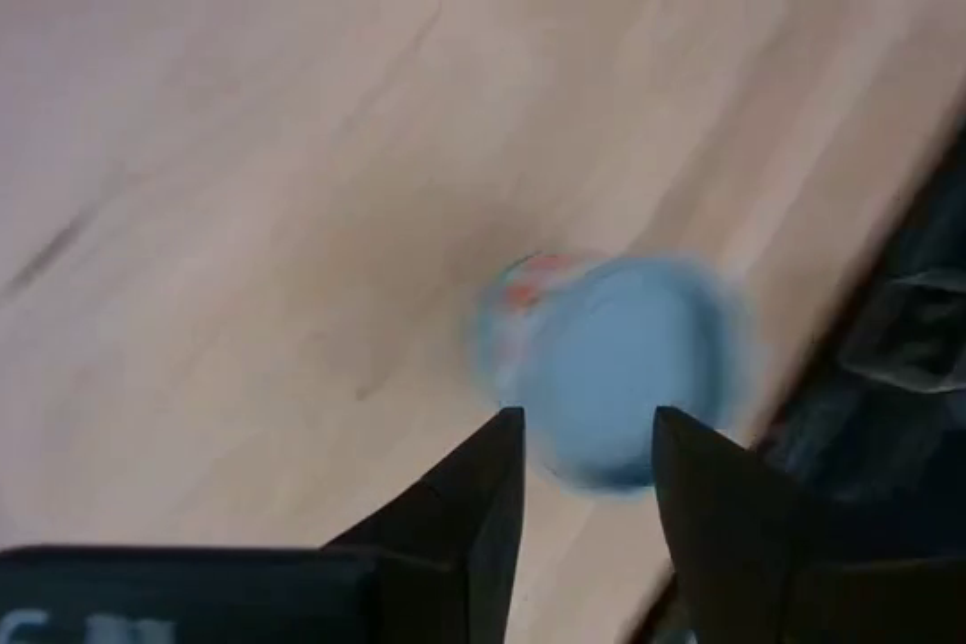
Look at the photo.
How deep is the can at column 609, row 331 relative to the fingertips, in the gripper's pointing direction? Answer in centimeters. 4.6cm
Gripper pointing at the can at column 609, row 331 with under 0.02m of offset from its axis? yes
